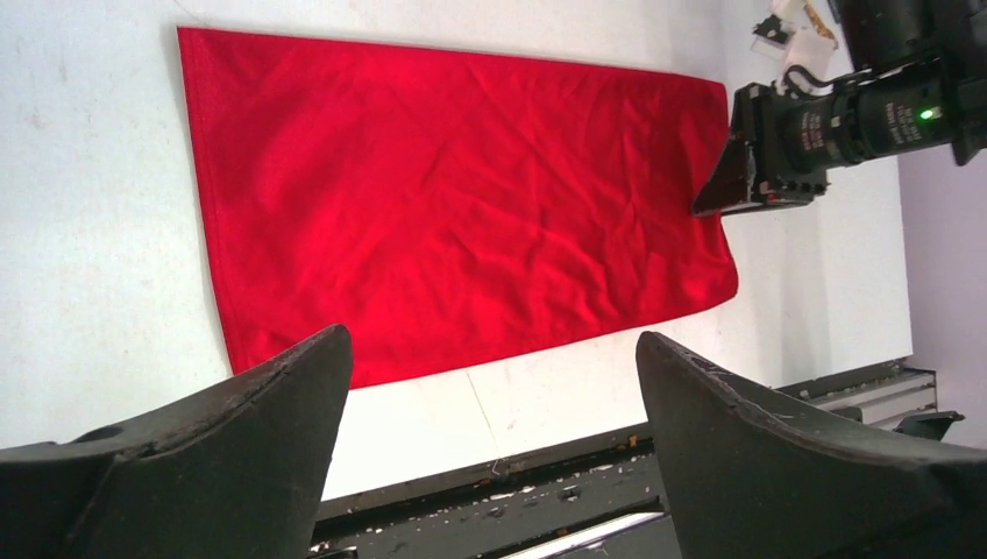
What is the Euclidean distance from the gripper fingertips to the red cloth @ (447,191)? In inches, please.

10 inches

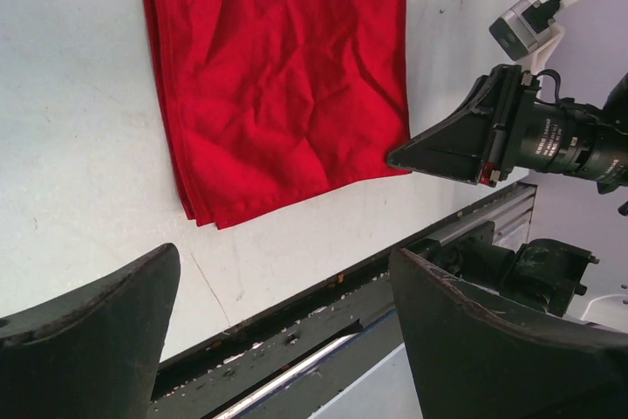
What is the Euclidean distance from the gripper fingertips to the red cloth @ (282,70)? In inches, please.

7 inches

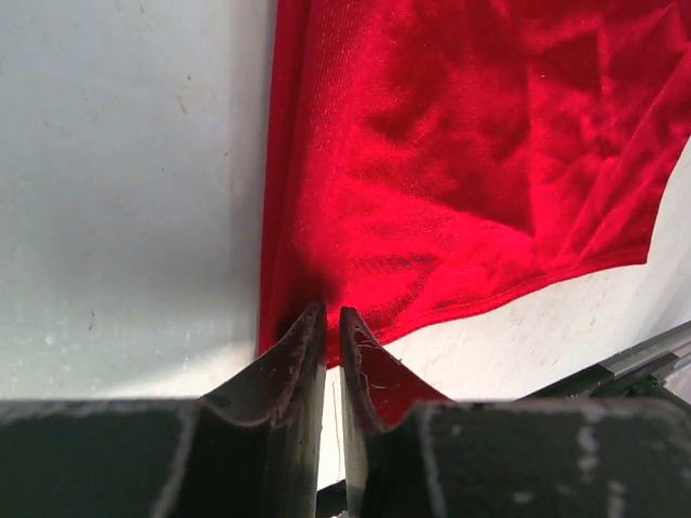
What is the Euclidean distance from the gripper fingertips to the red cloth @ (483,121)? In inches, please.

3 inches

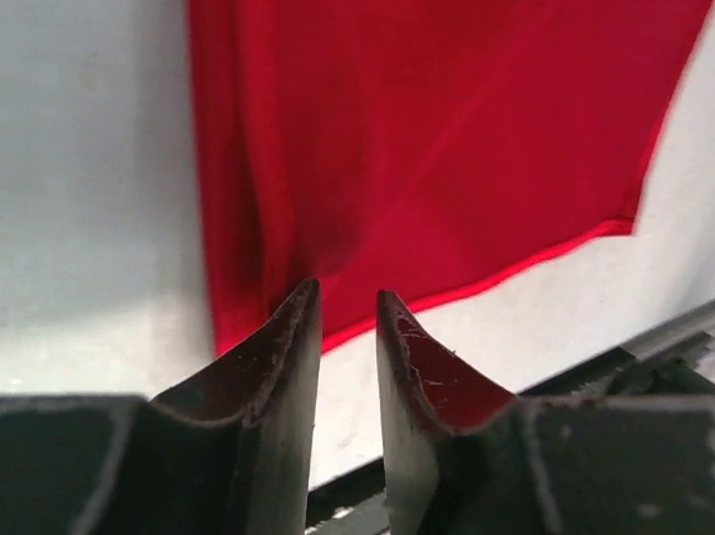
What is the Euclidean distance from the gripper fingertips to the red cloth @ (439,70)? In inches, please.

3 inches

